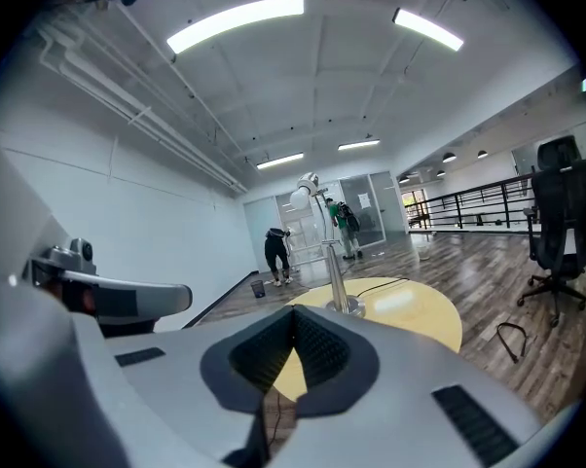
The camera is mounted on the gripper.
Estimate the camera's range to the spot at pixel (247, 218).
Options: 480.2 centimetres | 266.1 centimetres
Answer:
480.2 centimetres
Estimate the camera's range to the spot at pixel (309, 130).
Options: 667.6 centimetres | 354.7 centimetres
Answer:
354.7 centimetres
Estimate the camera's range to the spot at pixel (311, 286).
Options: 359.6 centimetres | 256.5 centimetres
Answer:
256.5 centimetres
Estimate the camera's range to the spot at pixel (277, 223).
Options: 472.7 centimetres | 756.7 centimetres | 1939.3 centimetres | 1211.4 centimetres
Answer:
472.7 centimetres
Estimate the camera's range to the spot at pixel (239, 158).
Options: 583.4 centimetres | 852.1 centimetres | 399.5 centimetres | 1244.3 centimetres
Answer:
399.5 centimetres
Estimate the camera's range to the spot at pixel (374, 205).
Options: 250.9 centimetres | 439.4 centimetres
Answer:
439.4 centimetres
